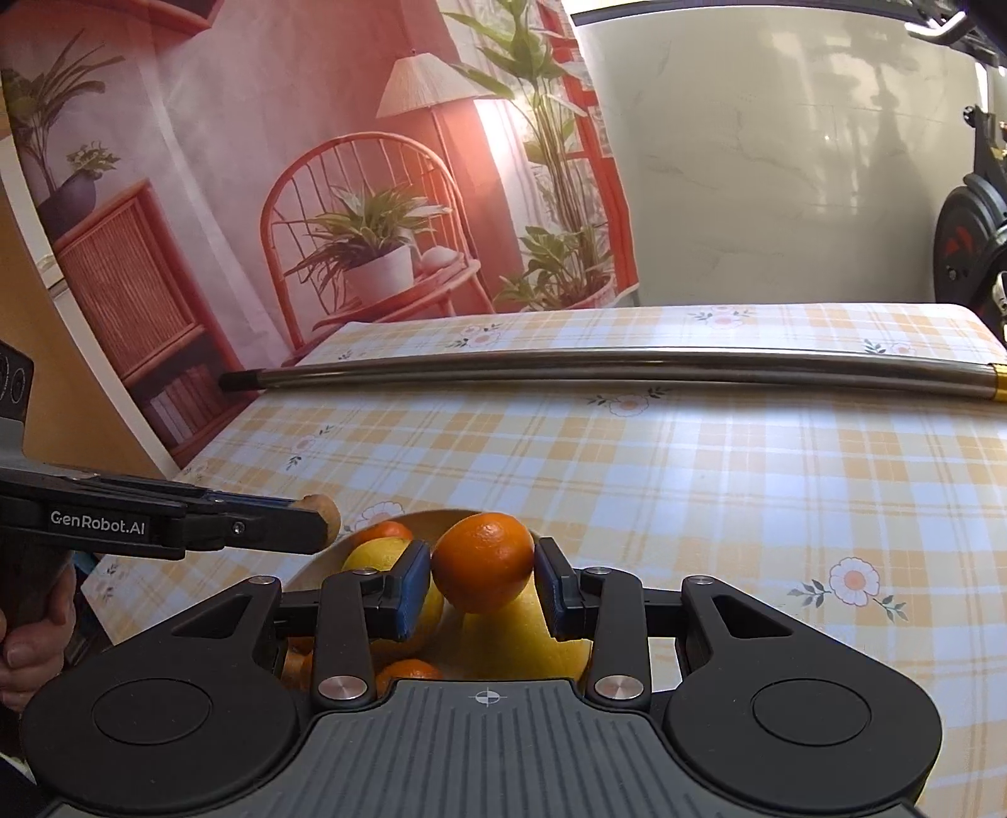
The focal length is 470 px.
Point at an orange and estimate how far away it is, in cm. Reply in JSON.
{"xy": [480, 564], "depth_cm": 14.1}
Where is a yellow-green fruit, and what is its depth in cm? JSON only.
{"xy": [379, 555], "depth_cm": 21.6}
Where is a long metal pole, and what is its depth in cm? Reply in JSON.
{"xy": [774, 367], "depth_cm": 30.1}
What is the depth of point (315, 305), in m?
0.804
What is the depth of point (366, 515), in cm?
34.6
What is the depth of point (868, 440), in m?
0.238
